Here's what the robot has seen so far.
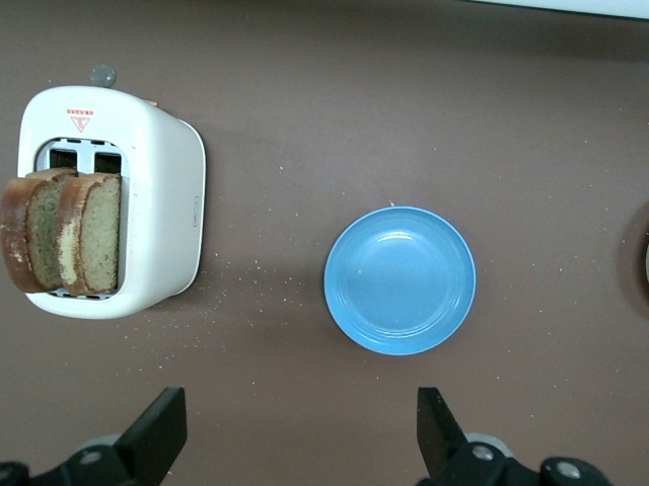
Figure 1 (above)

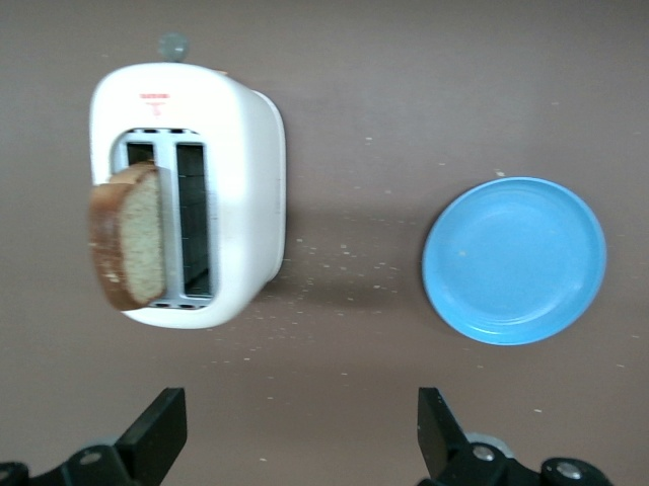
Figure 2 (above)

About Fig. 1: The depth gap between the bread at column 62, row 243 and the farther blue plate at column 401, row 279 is 9.0 inches.
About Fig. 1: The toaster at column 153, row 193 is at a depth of 14.6 inches.
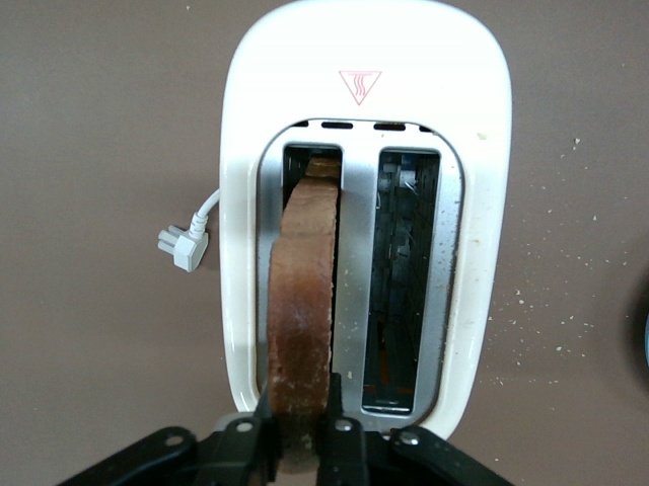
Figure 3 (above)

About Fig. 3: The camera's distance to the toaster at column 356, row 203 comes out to 6.8 inches.
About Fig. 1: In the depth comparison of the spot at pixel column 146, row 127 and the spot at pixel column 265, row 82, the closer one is the spot at pixel column 146, row 127.
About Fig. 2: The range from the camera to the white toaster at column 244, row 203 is 12.6 inches.
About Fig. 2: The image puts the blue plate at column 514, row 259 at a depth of 18.1 inches.
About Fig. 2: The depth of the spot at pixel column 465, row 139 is 17.5 inches.
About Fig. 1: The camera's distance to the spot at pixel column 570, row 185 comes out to 20.8 inches.
